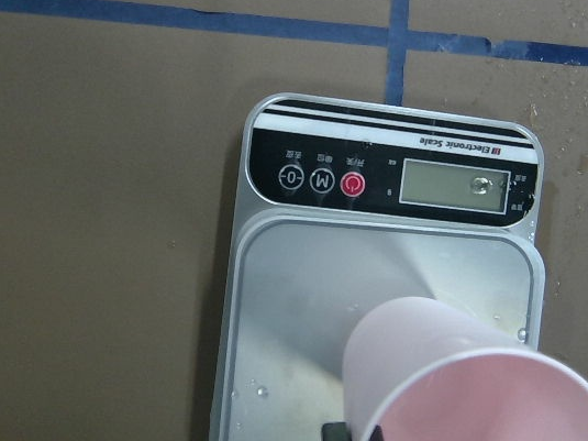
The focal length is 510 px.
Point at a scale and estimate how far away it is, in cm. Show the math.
Pixel: (370, 205)
Opposite edges: (230, 264), (540, 300)
Size in the image = √((540 - 230)² + (300 - 264)²) = 312 px
Actual size ≈ 14.5 cm
Distance from the camera = focal length × actual size / size in the image = 510 × 14.5 / 312 = 23.7 cm
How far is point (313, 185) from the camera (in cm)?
23.9
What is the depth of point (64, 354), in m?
0.245
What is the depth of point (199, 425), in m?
0.255
